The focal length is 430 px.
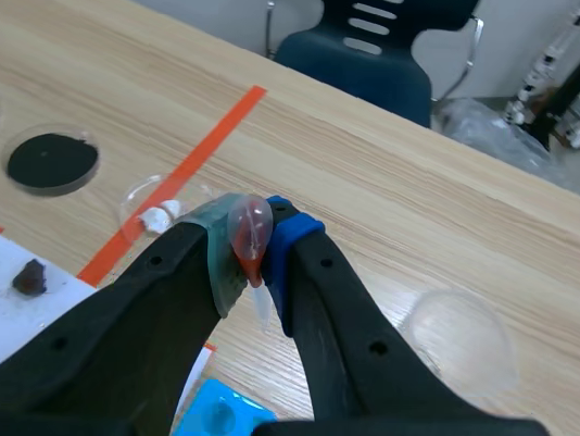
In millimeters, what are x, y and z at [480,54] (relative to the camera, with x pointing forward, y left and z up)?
(1553, -714, 611)

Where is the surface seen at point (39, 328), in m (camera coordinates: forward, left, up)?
(0.335, 0.197, -0.087)

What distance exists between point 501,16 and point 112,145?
4.806ft

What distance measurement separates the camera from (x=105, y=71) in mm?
516

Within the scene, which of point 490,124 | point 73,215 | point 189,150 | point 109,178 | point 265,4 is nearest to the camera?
point 73,215

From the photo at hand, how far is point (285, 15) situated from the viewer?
3.924ft

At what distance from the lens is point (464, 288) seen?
1.397ft

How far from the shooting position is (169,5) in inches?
45.72

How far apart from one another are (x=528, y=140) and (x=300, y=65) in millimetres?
972

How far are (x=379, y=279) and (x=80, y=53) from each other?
45.4cm

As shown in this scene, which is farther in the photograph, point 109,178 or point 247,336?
point 109,178

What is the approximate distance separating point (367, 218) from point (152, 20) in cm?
41.8

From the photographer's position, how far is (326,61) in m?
1.128

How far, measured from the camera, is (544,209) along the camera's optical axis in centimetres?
51.1

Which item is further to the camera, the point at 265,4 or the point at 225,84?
the point at 265,4

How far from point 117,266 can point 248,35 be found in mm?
1024

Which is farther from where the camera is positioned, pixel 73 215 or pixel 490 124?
pixel 490 124

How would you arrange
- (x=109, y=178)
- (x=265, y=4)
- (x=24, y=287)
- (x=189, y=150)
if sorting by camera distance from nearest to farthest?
(x=24, y=287) → (x=109, y=178) → (x=189, y=150) → (x=265, y=4)

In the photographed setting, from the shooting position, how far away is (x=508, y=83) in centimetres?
168.6

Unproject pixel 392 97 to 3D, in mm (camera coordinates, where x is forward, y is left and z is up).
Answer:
(1106, -270, 318)

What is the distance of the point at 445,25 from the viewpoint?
1.036m

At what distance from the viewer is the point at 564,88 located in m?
1.536

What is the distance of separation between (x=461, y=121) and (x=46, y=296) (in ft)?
5.217
